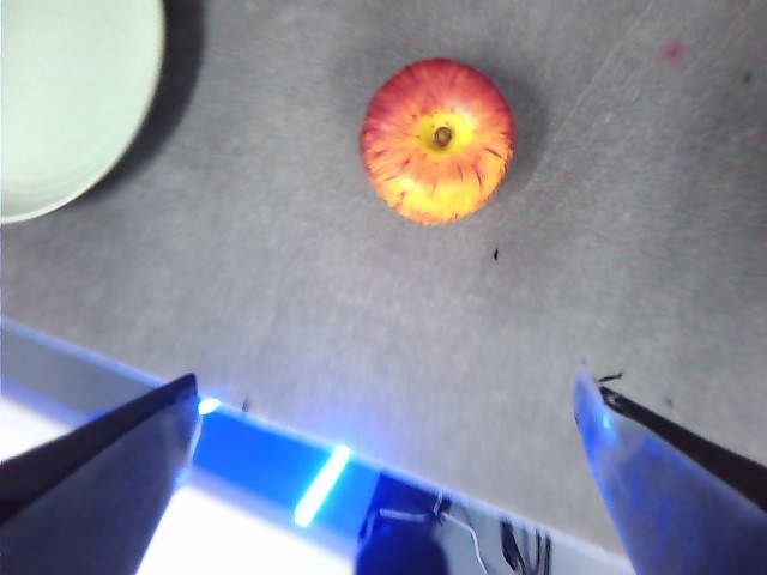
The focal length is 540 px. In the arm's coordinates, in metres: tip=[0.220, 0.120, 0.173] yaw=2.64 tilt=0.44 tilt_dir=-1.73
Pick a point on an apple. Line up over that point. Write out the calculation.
Apple: at (438, 128)
Where the gripper would land: (435, 346)
Offset right in the picture: about 0.005 m
Offset up in the picture: about 0.097 m
Picture right, in the arm's axes = (cos(yaw), sin(yaw)) = (cos(2.64), sin(2.64)) = (-0.877, 0.481)
Picture up, in the arm's axes = (-sin(yaw), cos(yaw)) = (-0.481, -0.877)
Move = offset right * picture right + offset up * picture up = 0.005 * (-0.877, 0.481) + 0.097 * (-0.481, -0.877) = (-0.051, -0.083) m
New position = tip + move = (0.220, 0.120) + (-0.051, -0.083) = (0.169, 0.037) m
Length of the move = sqrt((-0.051)^2 + (-0.083)^2) = 0.097 m
Lined up to begin with (within 0.02 m)? 0.097 >= 0.02, so no
